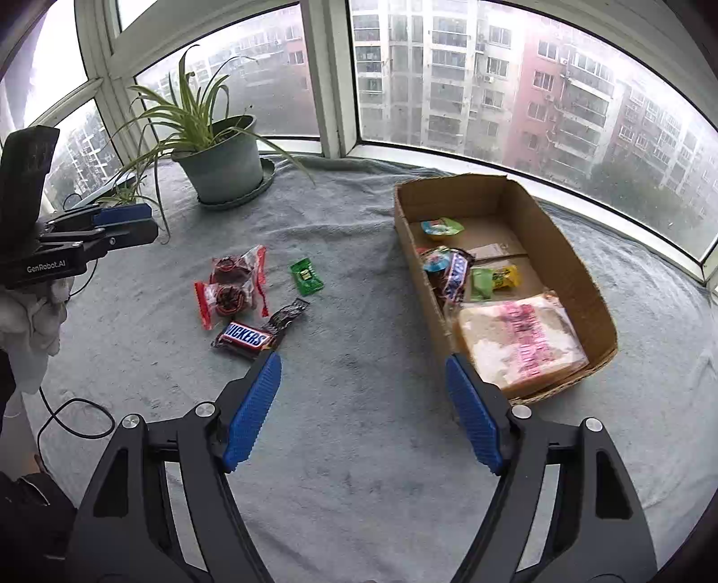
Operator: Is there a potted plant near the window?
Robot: Yes, there is.
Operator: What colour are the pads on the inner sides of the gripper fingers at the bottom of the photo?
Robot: Blue
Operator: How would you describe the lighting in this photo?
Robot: The scene is lit by soft, diffuse daylight entering through the windows.
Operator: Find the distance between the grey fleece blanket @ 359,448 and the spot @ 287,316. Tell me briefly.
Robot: 14.0 cm or so.
